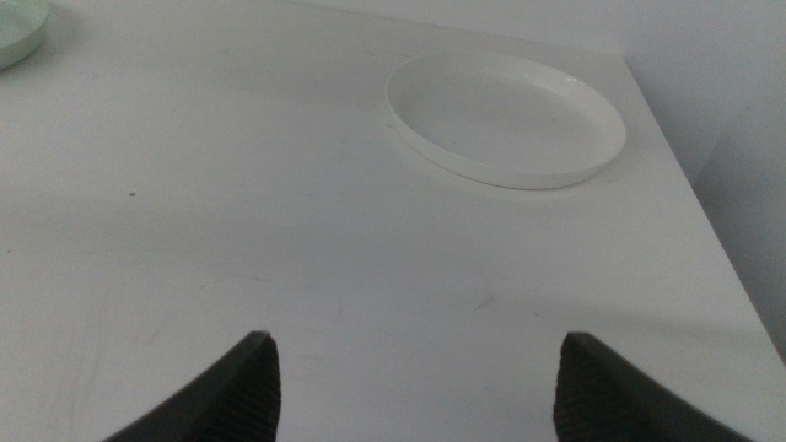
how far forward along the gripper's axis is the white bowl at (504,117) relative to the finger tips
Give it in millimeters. 348mm
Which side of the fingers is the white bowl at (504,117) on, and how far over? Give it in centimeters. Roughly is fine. 8cm right
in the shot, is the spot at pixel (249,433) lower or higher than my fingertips lower
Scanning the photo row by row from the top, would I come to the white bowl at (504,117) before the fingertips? yes
